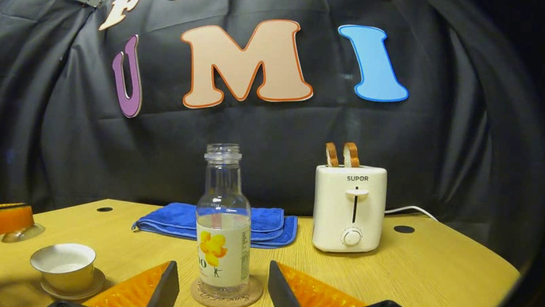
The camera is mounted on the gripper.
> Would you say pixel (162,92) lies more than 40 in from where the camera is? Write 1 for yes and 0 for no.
0
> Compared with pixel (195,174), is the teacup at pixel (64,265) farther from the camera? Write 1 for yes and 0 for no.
0
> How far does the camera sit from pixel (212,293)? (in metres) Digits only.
0.199
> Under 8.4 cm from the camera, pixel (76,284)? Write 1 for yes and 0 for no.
0
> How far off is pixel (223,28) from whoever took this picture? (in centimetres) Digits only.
59.2
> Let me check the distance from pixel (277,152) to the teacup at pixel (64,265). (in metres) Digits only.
0.562
